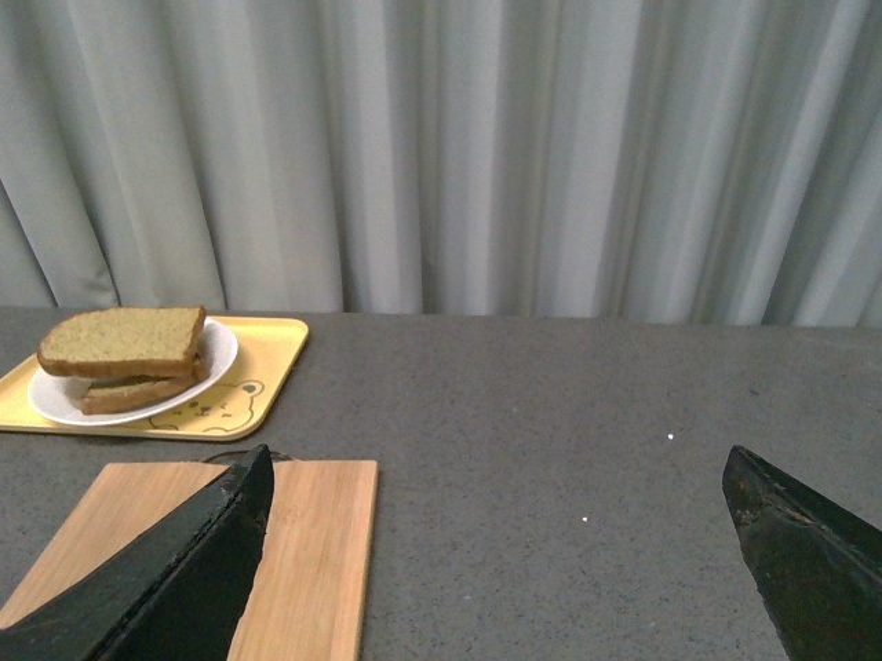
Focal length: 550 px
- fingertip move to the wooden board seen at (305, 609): Left by 9.7 cm, down by 26.0 cm and forward by 14.2 cm
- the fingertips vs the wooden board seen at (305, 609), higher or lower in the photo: Higher
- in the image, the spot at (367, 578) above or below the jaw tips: Below
